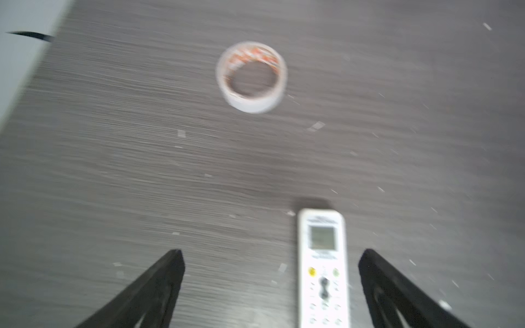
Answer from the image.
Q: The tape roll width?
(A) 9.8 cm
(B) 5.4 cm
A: A
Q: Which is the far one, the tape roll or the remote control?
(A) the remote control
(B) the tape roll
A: B
